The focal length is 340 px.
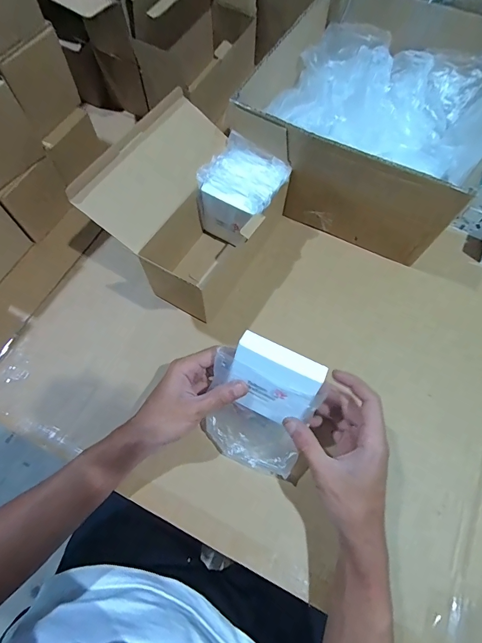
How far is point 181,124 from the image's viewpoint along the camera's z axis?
1.445 ft

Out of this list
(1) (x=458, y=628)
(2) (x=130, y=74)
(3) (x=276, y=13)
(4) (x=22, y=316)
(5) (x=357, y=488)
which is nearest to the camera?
(5) (x=357, y=488)

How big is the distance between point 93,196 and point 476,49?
0.594 metres

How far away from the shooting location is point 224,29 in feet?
2.037

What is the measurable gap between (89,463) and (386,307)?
39.6 cm

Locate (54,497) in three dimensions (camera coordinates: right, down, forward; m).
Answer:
(-0.180, 0.169, 0.327)

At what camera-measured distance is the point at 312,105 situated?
1.576ft

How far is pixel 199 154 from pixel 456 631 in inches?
24.00

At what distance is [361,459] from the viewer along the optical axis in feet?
0.990

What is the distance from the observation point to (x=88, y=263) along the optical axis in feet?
1.617

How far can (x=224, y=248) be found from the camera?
0.505 meters

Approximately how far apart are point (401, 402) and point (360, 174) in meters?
0.286

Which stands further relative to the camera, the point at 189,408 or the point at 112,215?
the point at 112,215

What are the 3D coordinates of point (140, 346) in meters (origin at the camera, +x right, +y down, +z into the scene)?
(-0.135, 0.034, 0.457)

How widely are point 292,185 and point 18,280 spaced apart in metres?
0.417

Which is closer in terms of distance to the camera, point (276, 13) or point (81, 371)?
point (81, 371)

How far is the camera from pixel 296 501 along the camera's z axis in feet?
1.254

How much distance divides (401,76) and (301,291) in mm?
324

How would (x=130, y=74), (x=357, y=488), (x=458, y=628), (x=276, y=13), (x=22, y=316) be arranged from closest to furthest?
1. (x=357, y=488)
2. (x=458, y=628)
3. (x=22, y=316)
4. (x=130, y=74)
5. (x=276, y=13)

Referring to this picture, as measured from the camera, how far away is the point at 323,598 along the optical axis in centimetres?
33.6

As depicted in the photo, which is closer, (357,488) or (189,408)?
(357,488)

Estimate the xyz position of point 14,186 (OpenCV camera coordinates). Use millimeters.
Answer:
(-294, -174, 441)

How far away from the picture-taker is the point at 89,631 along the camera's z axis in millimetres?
342
